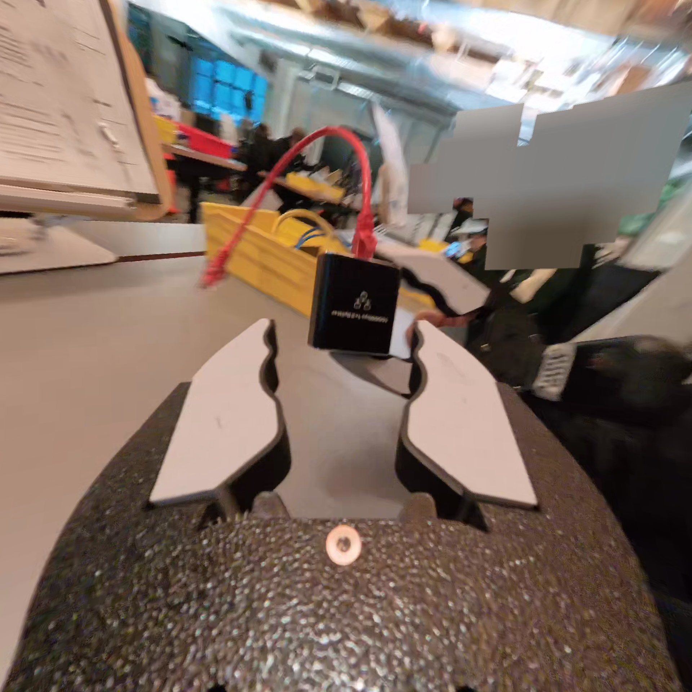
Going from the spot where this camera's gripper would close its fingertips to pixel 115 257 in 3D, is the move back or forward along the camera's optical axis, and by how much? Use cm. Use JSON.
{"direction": "forward", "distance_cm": 30.5}

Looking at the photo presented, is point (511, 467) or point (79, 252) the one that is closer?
point (511, 467)

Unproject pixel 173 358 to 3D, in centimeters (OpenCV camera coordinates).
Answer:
(-18.8, 1.3, 31.6)

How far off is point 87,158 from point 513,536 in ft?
1.666

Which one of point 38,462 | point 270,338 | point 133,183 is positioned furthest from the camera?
point 133,183

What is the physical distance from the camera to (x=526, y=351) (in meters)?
0.213

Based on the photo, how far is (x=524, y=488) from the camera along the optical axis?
0.062 m

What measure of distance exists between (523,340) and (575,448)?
172 millimetres

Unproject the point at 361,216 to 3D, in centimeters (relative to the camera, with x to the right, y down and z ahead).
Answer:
(0.9, -7.9, 17.6)

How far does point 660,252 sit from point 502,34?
2825mm

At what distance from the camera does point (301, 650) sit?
39 mm

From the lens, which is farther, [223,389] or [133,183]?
[133,183]

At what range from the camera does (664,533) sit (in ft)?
0.787

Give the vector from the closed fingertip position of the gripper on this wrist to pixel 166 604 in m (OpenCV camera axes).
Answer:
(-0.026, 0.049, -0.101)

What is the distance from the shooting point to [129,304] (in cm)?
36.8

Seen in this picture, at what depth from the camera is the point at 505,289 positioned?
21.1 cm

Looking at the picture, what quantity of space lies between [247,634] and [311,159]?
470.6 cm

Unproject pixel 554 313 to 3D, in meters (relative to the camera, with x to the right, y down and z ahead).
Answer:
(0.764, -0.121, 1.064)

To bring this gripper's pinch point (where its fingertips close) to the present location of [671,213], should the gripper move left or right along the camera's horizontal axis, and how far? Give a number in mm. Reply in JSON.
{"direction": "right", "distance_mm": 3784}

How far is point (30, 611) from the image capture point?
0.137 m

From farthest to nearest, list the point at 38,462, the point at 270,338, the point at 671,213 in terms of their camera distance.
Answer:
the point at 671,213
the point at 38,462
the point at 270,338

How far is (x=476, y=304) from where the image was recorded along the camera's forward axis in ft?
0.674

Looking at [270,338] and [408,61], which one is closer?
[270,338]

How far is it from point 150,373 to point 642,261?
501.8cm

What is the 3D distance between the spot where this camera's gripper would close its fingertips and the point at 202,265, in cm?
50.4

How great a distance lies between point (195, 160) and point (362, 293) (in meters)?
2.363

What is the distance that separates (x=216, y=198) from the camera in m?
4.697
